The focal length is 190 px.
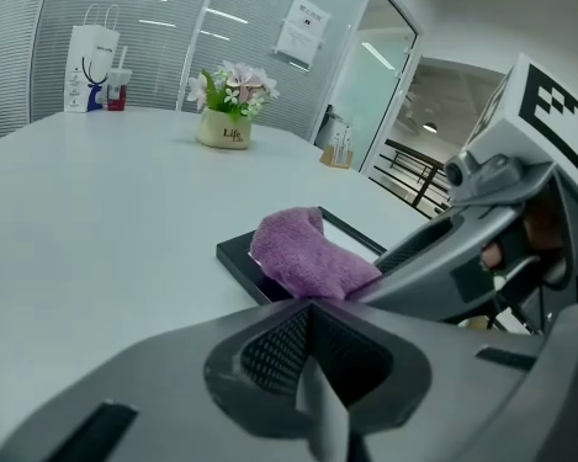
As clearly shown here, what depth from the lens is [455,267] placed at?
0.206 ft

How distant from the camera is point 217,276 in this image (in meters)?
0.132

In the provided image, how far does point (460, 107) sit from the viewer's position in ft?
6.746

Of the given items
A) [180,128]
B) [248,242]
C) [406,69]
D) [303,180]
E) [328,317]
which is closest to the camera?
[328,317]

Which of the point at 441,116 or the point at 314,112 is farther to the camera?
the point at 441,116

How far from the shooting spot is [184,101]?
0.959 meters

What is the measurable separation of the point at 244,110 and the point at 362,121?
222.9 cm

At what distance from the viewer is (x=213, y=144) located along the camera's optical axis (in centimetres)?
35.9

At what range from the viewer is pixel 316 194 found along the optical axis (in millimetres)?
309

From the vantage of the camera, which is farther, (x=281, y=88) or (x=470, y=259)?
(x=281, y=88)

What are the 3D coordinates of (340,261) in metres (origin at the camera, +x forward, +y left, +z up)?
(0.102, -0.029, -0.018)

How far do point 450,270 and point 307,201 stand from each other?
0.225m

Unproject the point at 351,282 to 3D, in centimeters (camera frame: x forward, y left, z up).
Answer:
(9.8, -3.4, -2.9)

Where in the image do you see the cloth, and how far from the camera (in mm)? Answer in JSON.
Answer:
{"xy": [302, 254], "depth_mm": 96}

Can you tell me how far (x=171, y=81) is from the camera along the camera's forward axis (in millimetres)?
849

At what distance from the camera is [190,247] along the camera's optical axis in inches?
5.70

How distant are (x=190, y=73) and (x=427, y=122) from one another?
385.7cm

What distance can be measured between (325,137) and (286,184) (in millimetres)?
2548
